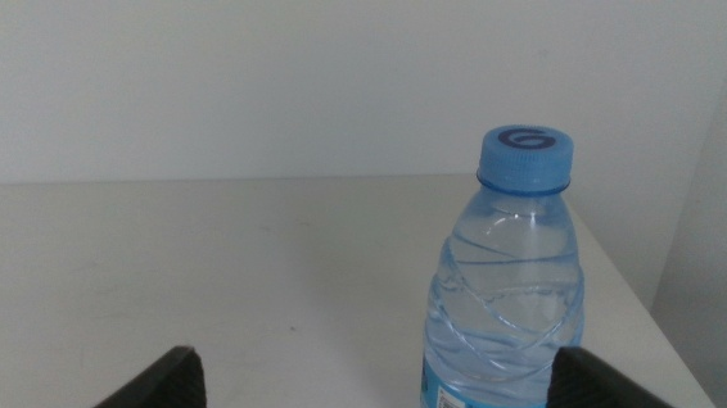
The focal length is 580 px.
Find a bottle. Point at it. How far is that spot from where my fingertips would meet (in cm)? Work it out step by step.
Where the fingertips would meet: pixel (379, 384), depth ≈ 11.9 cm
Bottle: pixel (505, 309), depth ≈ 22.2 cm
Ahead = object depth - fingertip depth = 22.2 - 11.9 = 10.3 cm
Right of the fingertips ≈ 5.4 cm
Down from the fingertips ≈ -0.1 cm
Straight-line distance = √(ahead² + right² + down²) = √(10.3² + 5.4² + (-0.1)²) = 11.6 cm
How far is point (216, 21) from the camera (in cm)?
48.4
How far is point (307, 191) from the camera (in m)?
0.54
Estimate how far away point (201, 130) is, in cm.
53.2
